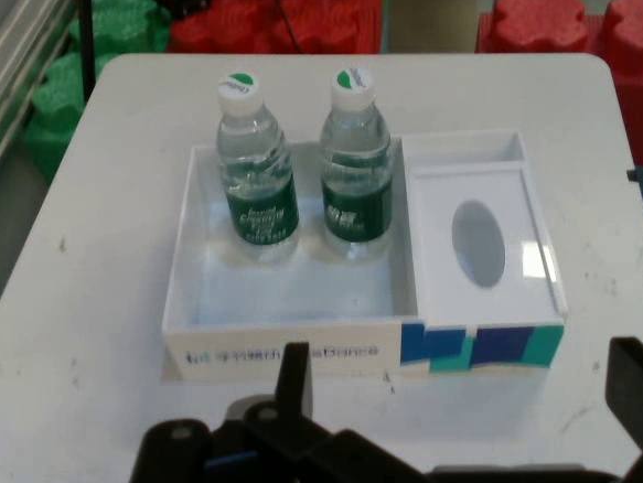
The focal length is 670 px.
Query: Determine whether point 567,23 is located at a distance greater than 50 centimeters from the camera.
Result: Yes
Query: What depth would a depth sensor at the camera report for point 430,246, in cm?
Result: 53.2 centimeters
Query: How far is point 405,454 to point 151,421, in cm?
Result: 20.5 centimeters
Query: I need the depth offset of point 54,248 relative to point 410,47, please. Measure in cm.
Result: -99.1 centimeters
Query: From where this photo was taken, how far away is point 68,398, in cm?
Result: 56.4 centimeters
